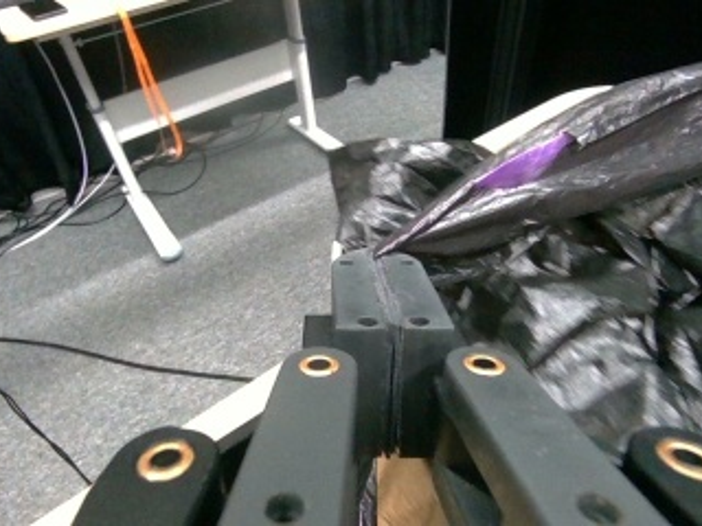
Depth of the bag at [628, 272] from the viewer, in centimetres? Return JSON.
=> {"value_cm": 16.1}
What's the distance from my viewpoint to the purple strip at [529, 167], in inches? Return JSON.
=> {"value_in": 6.1}
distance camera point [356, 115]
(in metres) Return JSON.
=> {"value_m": 2.079}
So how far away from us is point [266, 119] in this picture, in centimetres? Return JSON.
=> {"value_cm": 209.3}
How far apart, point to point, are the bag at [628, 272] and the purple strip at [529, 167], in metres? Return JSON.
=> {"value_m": 0.048}
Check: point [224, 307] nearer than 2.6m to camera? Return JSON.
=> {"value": true}
